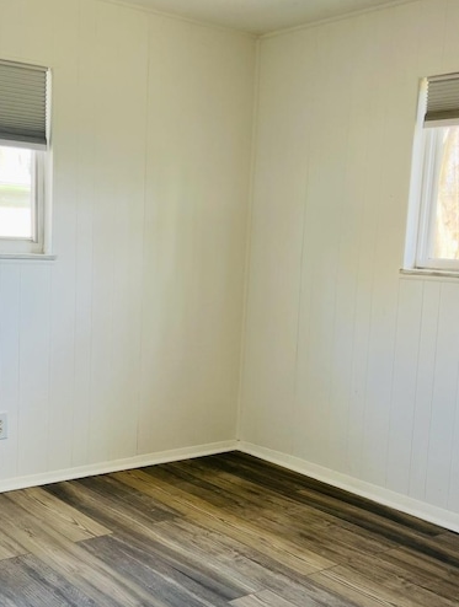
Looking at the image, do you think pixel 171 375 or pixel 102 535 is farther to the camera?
pixel 171 375

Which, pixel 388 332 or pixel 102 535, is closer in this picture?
pixel 102 535

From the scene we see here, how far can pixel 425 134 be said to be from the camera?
353cm

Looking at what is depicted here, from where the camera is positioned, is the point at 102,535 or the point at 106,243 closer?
the point at 102,535

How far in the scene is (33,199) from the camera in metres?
3.61

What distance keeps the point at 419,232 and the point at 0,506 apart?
231 cm

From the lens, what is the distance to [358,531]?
327 centimetres

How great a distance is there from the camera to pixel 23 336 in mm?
3562

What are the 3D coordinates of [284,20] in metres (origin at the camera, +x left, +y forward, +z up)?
(-0.28, 3.94, 1.45)

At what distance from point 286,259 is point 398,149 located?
0.88 m

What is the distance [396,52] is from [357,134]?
0.41 m

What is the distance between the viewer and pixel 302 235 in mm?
4046

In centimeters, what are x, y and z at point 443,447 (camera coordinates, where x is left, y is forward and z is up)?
(-97, 341, -66)

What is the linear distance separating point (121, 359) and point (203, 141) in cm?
126

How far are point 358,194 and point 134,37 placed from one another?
1.36 meters

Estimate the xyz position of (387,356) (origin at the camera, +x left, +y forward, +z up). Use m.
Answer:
(-0.76, 3.64, -0.26)

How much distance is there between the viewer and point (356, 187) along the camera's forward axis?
148 inches

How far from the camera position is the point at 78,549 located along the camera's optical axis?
9.58ft

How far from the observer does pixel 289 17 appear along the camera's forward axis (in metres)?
3.89

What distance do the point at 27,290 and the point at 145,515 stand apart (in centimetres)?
119

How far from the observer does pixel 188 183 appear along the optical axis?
13.4 ft
